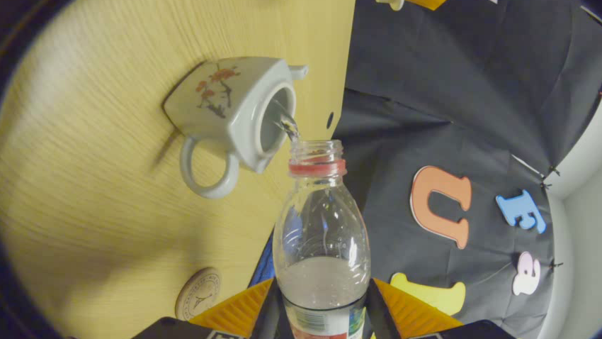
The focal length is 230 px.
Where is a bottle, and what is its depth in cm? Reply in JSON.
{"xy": [321, 245], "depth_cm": 11.2}
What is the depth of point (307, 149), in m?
0.12
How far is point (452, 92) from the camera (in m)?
0.90
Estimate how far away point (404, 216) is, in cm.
74.0
